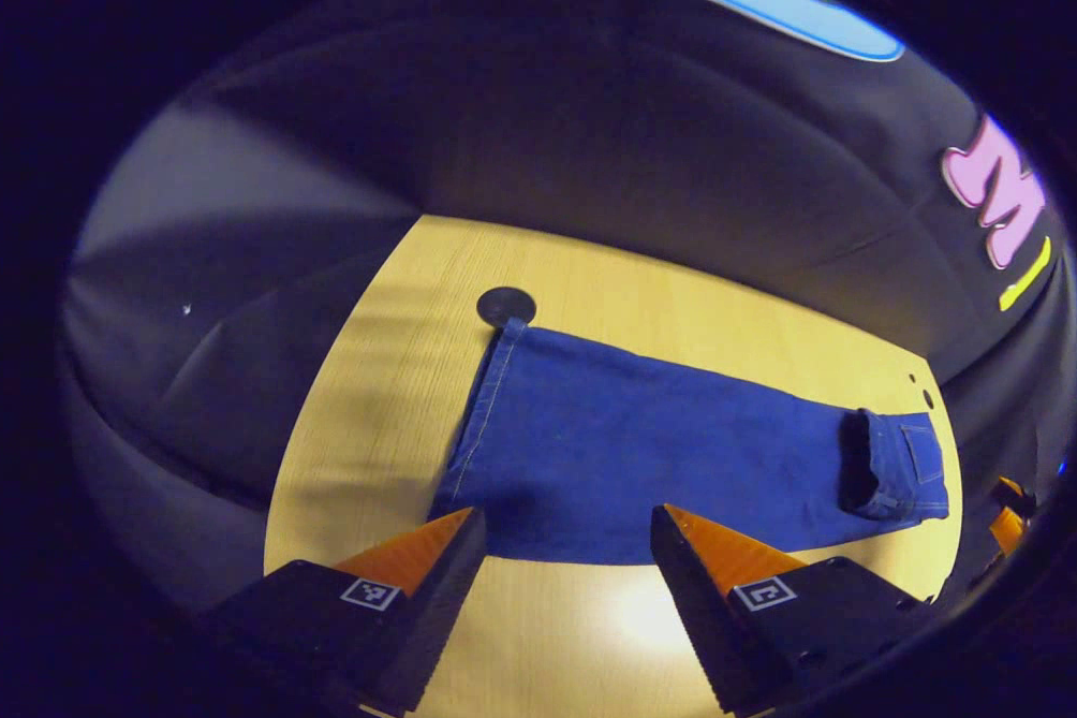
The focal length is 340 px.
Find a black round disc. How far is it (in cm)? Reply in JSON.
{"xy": [505, 306], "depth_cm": 30.3}
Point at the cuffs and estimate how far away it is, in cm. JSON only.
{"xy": [484, 406], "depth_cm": 24.9}
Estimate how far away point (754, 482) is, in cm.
25.4
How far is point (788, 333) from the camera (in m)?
0.374
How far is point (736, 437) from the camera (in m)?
0.275
